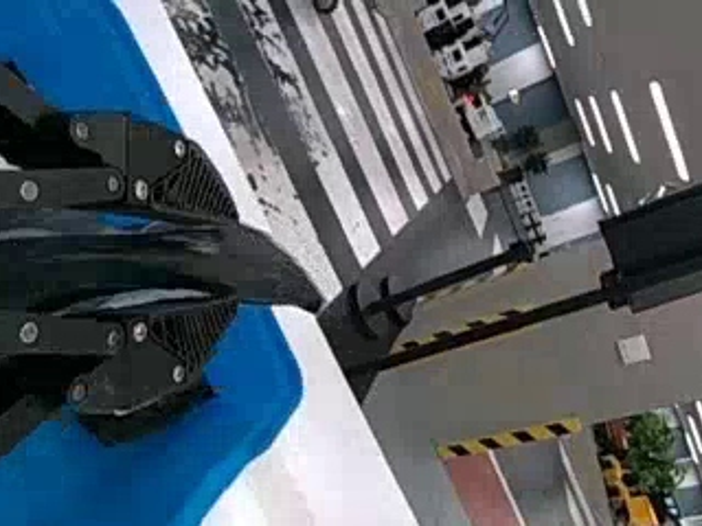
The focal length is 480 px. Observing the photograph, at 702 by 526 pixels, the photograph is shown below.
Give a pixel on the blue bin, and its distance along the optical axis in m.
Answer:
(255,413), 0.336 m

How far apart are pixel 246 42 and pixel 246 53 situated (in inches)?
3.22

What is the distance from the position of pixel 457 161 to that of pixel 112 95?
7.040 metres

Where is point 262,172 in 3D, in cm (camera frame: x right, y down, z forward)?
(-38.1, -39.6, 209.2)

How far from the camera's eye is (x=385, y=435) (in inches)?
88.16

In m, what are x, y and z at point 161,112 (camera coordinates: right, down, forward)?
(-0.131, -0.104, 0.338)

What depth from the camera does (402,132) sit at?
4633 millimetres

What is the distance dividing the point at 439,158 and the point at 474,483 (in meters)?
4.020

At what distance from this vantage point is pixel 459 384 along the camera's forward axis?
2.497 metres

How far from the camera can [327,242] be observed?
2427 millimetres

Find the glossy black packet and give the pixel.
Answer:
(277, 270)

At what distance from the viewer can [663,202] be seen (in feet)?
4.661

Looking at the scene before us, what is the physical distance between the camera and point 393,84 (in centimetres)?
508.7

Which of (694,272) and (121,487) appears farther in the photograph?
(694,272)

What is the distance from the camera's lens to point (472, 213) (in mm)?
6778

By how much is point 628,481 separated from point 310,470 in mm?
11630

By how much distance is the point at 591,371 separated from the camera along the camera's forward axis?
223.4 centimetres

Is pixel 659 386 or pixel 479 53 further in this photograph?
pixel 479 53

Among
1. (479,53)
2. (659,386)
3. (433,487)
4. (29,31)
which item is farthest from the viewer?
(479,53)
